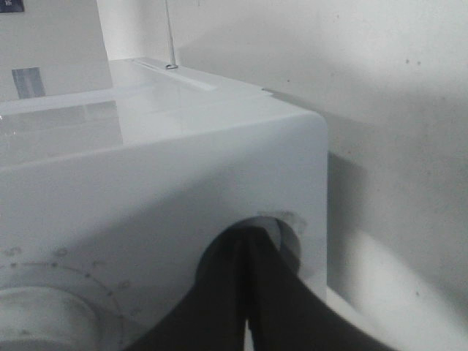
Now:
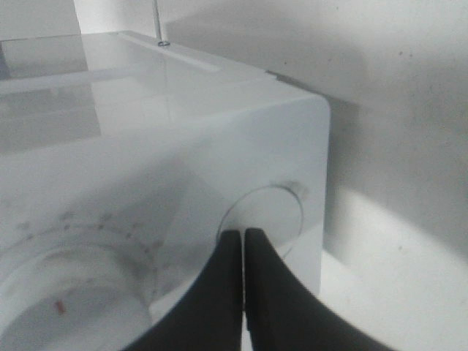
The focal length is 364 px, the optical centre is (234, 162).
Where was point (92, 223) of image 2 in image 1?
[42, 261]
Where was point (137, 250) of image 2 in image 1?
[98, 292]
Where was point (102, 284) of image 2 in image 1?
[41, 335]
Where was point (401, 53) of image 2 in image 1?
[407, 61]
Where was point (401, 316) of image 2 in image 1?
out of view
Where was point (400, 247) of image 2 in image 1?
[418, 291]
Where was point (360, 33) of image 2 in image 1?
[361, 42]
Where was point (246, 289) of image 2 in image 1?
on the gripper
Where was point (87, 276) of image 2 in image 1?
[25, 326]
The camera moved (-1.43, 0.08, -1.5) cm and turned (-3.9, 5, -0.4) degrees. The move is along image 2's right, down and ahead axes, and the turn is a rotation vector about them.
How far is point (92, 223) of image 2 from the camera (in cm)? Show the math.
In image 1: (42, 261)
Lens distortion: small
With the camera's turn undone = (42, 261) rotated by (3.9, -5, 0.4) degrees = (2, 238)
Parallax in x = 2 − 92 = -90 px
Pixels from centre = 2 − 234 = -232 px
Depth = (focal length × move right − pixels from centre × move ahead) / parallax = (364 × (-1.43) − (-232) × (-1.5)) / (-90) = (-520.52 − 348) / (-90) = -868.52 / (-90) = 9.7 cm
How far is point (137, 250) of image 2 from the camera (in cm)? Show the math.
In image 1: (98, 292)
Lens distortion: small
With the camera's turn undone = (98, 292) rotated by (3.9, -5, 0.4) degrees = (63, 268)
Parallax in x = 63 − 137 = -74 px
Pixels from centre = 63 − 234 = -171 px
Depth = (focal length × move right − pixels from centre × move ahead) / parallax = (364 × (-1.43) − (-171) × (-1.5)) / (-74) = (-520.52 − 256.5) / (-74) = -777.02 / (-74) = 10.5 cm
